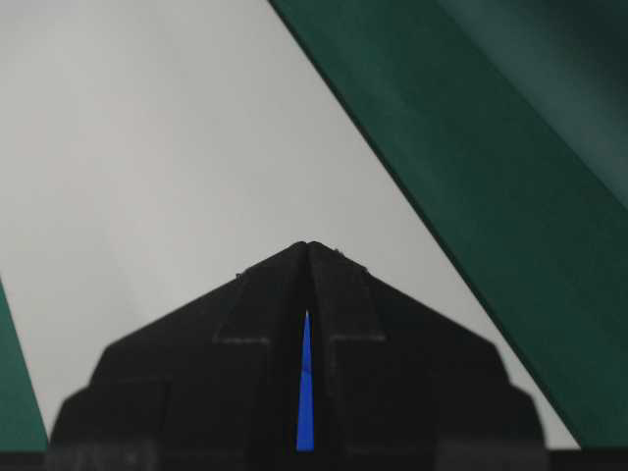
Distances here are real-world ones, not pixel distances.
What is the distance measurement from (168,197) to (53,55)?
161 millimetres

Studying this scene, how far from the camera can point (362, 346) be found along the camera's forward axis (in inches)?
3.27

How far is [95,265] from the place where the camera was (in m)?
0.369

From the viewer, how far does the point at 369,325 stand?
0.089 meters

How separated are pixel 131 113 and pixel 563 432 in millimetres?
318

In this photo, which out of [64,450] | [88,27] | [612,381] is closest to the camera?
[64,450]

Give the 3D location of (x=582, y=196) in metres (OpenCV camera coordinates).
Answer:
(0.165, -0.029, 0.386)

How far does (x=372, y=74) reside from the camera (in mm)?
435

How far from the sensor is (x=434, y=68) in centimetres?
43.8

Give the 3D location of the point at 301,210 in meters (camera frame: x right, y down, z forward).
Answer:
(-0.005, -0.020, 0.372)

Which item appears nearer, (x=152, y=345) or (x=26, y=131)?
(x=152, y=345)

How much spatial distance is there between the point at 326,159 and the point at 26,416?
0.221 metres

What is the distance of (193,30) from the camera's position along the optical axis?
1.490 feet

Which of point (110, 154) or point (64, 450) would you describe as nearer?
point (64, 450)

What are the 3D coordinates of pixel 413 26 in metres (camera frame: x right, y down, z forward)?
(0.074, -0.156, 0.456)

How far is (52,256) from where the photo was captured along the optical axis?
37.4 cm

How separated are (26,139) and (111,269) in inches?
4.81

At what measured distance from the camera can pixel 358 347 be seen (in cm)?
8.3

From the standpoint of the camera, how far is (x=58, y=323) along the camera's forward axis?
0.354 meters

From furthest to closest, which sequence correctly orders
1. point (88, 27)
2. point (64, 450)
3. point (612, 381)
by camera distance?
point (88, 27) > point (612, 381) > point (64, 450)

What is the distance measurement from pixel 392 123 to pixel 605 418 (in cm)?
21.4

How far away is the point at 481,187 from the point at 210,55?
20.5cm

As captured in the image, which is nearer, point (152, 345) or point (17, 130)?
point (152, 345)
